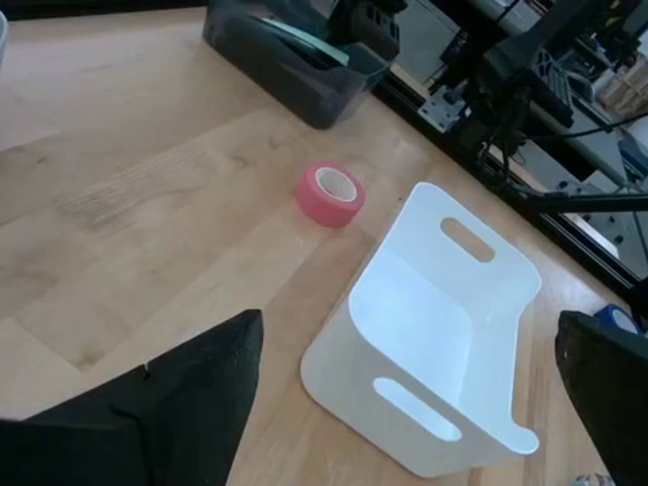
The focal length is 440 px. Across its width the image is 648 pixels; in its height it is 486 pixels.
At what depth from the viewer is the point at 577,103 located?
42.93 inches

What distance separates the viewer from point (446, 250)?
39.1 cm

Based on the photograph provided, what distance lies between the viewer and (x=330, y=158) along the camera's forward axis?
47.2 centimetres

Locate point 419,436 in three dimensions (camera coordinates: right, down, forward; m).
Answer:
(0.056, 0.113, 0.250)

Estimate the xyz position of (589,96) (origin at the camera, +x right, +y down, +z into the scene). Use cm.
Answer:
(76.5, -42.4, 119.1)

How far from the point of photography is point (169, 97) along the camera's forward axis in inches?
15.98

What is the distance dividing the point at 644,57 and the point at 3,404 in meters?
5.84

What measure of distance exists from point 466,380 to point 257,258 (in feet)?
0.64

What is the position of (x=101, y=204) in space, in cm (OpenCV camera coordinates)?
(-14.5, -2.5, 30.0)

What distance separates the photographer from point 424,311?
15.10 inches

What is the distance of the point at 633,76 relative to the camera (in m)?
4.46

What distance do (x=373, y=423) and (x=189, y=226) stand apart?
0.608ft

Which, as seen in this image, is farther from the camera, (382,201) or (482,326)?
(382,201)

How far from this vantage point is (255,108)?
0.46 metres

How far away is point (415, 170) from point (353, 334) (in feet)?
1.20

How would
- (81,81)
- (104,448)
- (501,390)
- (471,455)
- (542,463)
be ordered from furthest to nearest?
(81,81)
(542,463)
(501,390)
(471,455)
(104,448)

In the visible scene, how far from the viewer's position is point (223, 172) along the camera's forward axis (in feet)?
1.24

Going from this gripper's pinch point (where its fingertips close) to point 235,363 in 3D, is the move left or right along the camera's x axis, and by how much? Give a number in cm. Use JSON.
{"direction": "left", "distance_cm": 3.8}

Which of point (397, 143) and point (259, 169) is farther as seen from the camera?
point (397, 143)

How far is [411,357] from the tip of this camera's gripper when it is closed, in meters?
0.25

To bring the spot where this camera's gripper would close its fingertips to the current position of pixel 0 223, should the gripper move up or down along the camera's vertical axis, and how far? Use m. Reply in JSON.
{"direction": "up", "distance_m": 0.031}

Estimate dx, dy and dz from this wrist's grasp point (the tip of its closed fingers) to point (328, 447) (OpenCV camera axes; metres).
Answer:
(-0.017, 0.104, 0.157)

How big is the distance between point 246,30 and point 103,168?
233mm

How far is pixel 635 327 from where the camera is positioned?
0.53 metres

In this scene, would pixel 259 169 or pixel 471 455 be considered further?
pixel 259 169

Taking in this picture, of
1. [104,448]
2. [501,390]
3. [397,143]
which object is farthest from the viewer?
[397,143]

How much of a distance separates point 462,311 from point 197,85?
0.34 meters
